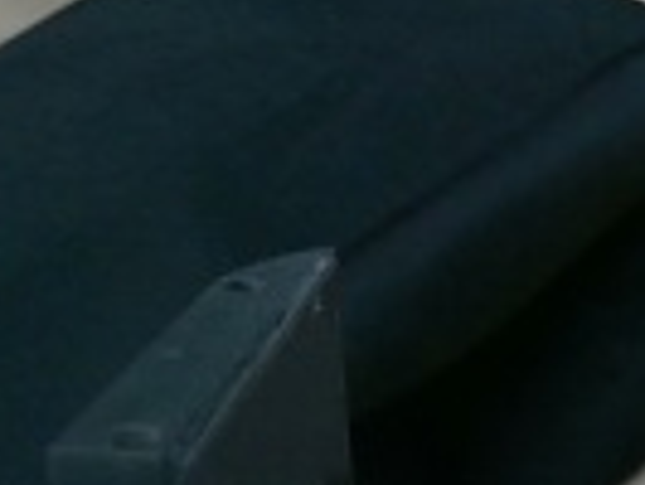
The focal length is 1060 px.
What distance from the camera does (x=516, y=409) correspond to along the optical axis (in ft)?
0.644

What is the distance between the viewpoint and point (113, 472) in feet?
0.230

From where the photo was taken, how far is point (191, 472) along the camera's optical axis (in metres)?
0.070

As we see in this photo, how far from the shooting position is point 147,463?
0.069m

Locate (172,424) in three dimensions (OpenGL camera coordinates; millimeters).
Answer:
(-9, -12, -73)

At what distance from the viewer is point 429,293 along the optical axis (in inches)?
6.43

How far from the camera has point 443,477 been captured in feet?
0.636

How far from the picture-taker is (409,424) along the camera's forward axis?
197 mm

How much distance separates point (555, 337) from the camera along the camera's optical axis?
0.200 meters

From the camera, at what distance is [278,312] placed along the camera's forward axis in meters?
0.088
